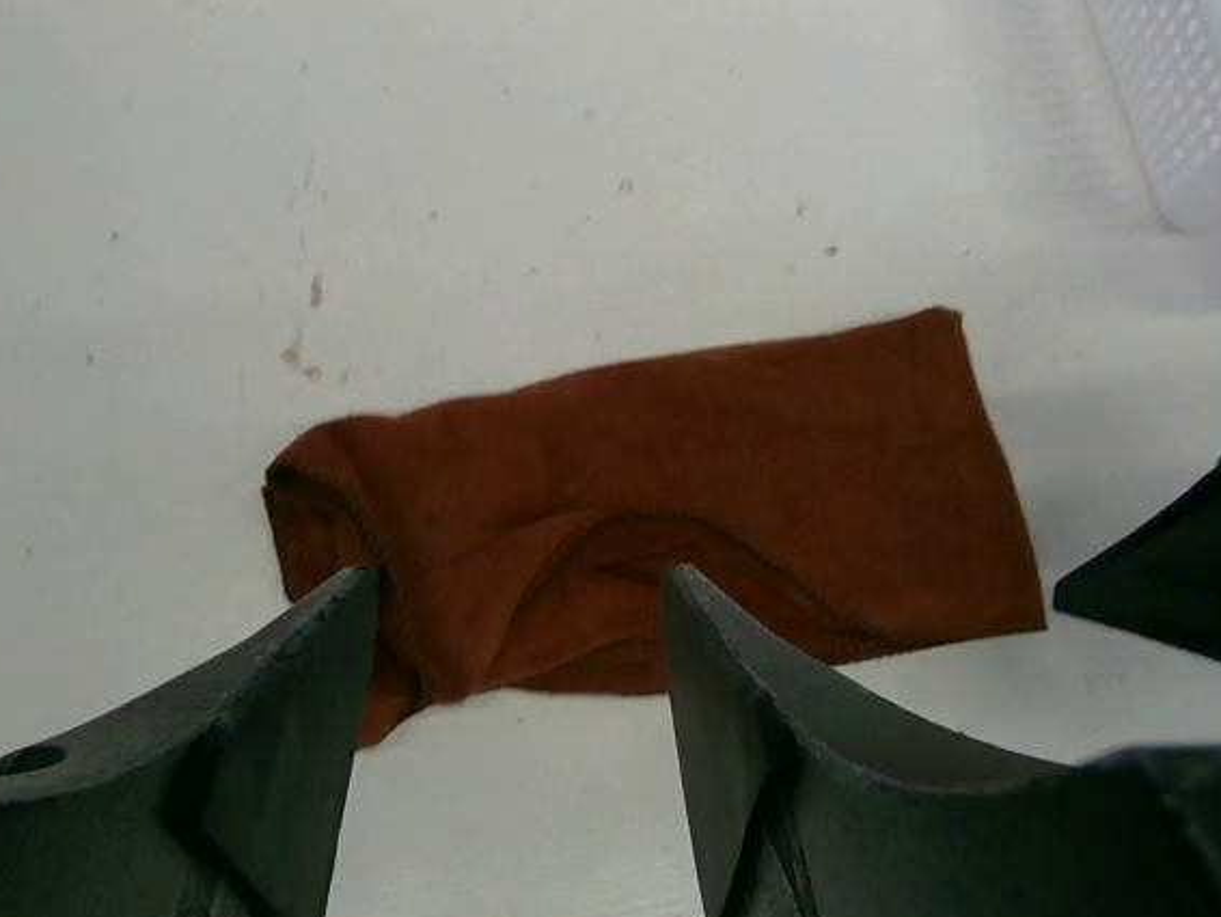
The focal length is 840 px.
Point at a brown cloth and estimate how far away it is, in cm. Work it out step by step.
Pixel: (827, 475)
Edge pixels: (287, 590), (1006, 465)
Apparent span = √((1006 - 287)² + (590 - 465)²) = 730 px
Real span ≈ 33.0 cm
Distance from the camera = focal length × real span / apparent span = 840 × 33.0 / 730 = 38.0 cm
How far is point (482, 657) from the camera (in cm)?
33.6
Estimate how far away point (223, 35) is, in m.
0.436
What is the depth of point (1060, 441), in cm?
40.3
